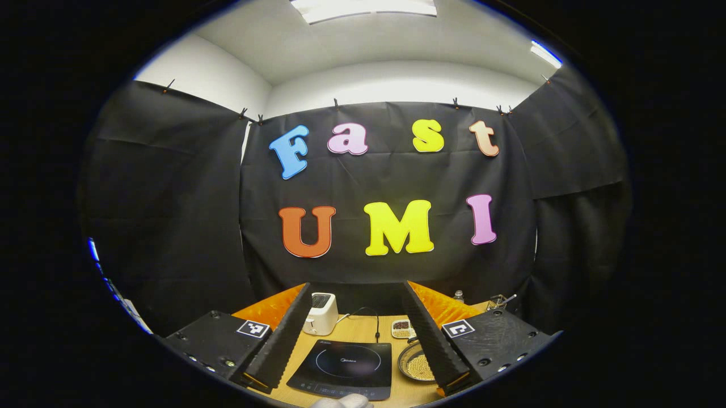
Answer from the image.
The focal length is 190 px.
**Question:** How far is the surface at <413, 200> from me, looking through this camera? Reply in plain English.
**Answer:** The surface at <413, 200> has a depth from the camera of 0.851 meters.

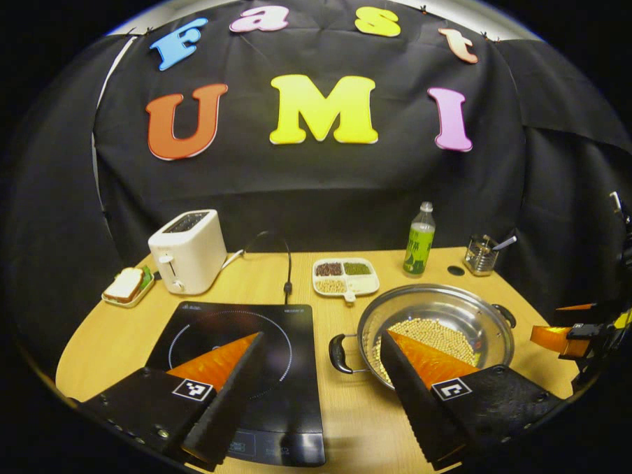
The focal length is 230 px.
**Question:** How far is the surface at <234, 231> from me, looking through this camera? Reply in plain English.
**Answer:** The surface at <234, 231> has a depth from the camera of 0.715 meters.

